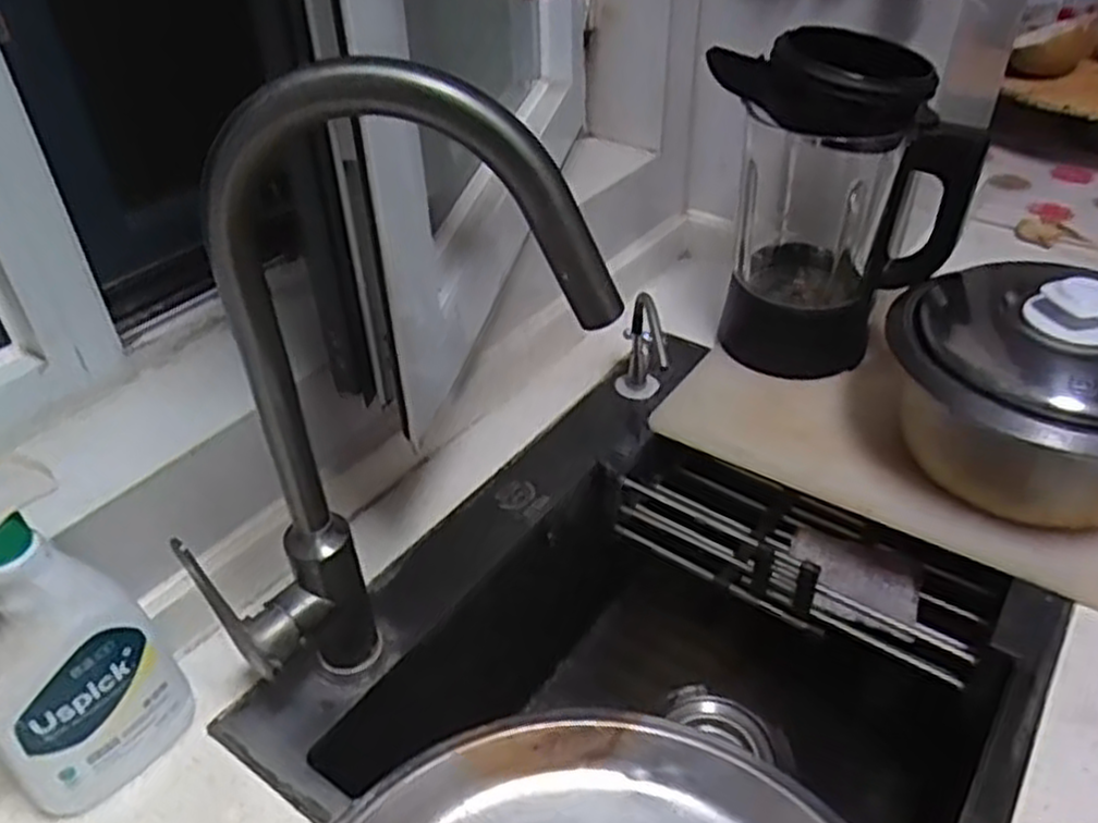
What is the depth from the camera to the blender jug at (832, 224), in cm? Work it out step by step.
Edges: (816, 25), (816, 380)
Actual size across the line of sight ≈ 33.8 cm
Size in the image = 380 − 25 = 355 px
Focal length ≈ 850 px
Depth = focal length × actual size / size in the image = 850 × 33.8 / 355 = 80.9 cm
